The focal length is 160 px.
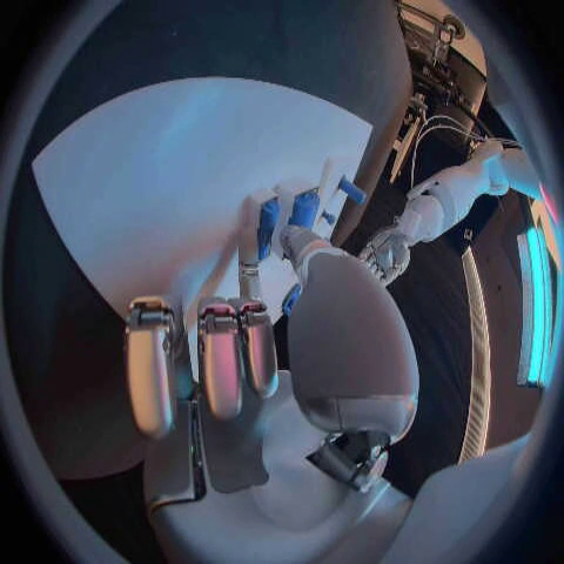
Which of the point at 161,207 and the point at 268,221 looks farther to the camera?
the point at 268,221

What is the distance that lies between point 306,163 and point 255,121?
75 millimetres

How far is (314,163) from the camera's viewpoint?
0.15 meters

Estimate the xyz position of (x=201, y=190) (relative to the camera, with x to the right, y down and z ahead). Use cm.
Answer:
(-4.6, -4.3, 8.4)

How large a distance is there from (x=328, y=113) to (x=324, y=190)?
0.09 m

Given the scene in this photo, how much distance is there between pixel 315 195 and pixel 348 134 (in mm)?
111

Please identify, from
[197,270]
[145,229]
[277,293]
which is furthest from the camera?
[277,293]

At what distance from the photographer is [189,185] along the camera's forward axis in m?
0.08

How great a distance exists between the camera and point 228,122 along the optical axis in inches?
2.77

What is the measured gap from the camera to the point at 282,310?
0.39m

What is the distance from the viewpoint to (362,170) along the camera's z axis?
12.36 inches

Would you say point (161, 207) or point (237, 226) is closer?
point (161, 207)

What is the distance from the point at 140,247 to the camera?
0.227 ft

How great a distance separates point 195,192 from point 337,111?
161 millimetres

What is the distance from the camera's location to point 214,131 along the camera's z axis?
0.07m

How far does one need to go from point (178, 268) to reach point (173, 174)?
5.3 centimetres

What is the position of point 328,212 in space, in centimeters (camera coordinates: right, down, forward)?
(8.6, -9.4, 25.4)

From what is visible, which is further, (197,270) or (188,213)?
(197,270)

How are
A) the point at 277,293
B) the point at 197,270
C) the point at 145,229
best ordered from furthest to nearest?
the point at 277,293
the point at 197,270
the point at 145,229

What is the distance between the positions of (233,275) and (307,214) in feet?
0.28

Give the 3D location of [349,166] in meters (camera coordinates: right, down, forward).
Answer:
(0.119, -0.153, 0.224)

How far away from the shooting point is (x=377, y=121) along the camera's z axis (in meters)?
0.22

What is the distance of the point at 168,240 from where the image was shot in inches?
3.26
